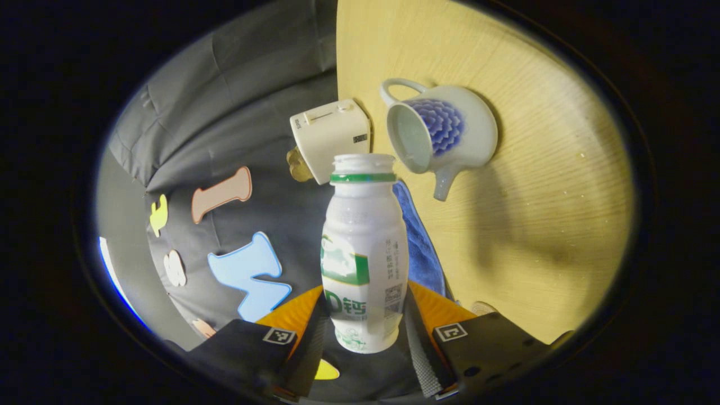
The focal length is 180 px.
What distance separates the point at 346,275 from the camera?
0.291ft

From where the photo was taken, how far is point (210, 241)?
47.8cm

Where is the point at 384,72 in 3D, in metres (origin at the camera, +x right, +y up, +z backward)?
(0.044, 0.263, -0.228)

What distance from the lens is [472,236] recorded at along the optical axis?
0.706ft

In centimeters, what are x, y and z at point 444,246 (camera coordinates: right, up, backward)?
(15.6, -8.4, -29.6)

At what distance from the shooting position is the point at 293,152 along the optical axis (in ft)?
1.521

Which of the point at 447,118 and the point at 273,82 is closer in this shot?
the point at 447,118

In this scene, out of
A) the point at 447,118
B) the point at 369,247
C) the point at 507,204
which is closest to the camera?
the point at 369,247

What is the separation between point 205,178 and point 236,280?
0.419m

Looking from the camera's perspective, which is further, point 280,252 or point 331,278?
point 280,252

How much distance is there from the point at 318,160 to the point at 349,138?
0.318 ft

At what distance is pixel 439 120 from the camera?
0.358 feet

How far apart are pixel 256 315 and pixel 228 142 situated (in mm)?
665

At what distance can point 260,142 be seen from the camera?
460mm

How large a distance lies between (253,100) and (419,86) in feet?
1.676

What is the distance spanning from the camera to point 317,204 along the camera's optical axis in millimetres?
528

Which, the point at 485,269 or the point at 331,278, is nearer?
the point at 331,278

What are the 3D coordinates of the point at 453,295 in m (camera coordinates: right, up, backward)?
(0.193, -0.208, -0.288)

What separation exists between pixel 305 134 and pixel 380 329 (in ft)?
1.371

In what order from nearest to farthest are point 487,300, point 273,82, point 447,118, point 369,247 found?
point 369,247
point 447,118
point 487,300
point 273,82

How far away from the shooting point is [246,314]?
17.21 inches

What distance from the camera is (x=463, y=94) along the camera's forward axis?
10.5 cm

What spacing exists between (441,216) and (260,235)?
19.80 inches
